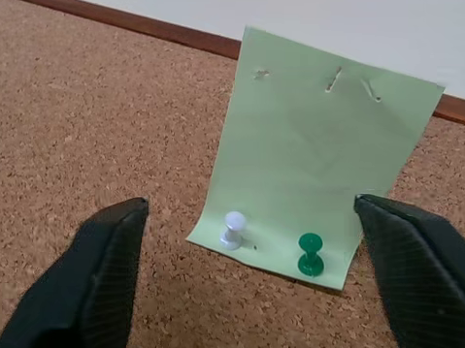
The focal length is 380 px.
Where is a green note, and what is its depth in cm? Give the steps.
Pixel: (315, 175)
Edge pixels: (277, 273), (344, 58)
Apparent size = sqrt((344 - 277)^2 + (273 - 58)^2) = 225 px
Actual size ≈ 6.6 cm
Distance from the camera = focal length * actual size / apparent size = 380 * 6.6 / 225 = 11.1 cm
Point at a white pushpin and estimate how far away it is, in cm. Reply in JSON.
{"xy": [233, 228], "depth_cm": 11.7}
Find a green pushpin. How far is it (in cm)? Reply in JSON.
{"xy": [312, 254], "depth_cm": 11.3}
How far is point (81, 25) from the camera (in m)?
0.247
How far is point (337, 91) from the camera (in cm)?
10.1
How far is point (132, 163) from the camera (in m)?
0.153
